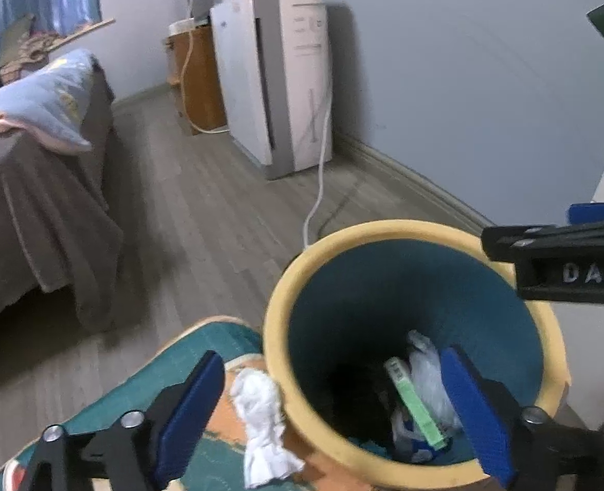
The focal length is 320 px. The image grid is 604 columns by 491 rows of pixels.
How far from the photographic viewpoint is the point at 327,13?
77.0 centimetres

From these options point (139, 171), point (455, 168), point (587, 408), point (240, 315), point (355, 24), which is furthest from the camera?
point (139, 171)

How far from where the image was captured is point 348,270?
1.044ft

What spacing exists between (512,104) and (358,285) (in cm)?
45.3

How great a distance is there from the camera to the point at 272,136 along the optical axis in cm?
86.6

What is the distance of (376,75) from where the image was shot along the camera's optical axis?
0.736m

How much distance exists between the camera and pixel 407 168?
788 mm

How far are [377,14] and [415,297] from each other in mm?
696

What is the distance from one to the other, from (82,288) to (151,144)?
1063 millimetres

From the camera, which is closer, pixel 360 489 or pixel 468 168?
pixel 360 489

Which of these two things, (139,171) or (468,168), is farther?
(139,171)

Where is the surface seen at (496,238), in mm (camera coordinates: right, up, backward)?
(93, 5, -131)

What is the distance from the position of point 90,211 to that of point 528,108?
909 mm

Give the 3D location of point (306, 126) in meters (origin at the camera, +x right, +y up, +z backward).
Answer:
(0.008, 0.353, -0.896)

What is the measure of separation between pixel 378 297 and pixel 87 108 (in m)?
1.155

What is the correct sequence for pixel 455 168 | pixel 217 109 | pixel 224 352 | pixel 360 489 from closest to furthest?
pixel 360 489 < pixel 224 352 < pixel 455 168 < pixel 217 109

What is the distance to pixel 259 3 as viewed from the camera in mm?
612

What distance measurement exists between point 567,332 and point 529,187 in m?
0.288

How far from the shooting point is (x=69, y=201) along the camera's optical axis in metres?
0.537

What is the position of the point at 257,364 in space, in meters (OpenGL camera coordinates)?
(-0.039, -0.101, -0.256)

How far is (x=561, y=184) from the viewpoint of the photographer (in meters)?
0.411

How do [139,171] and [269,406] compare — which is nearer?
[269,406]

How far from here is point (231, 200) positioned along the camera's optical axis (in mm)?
890
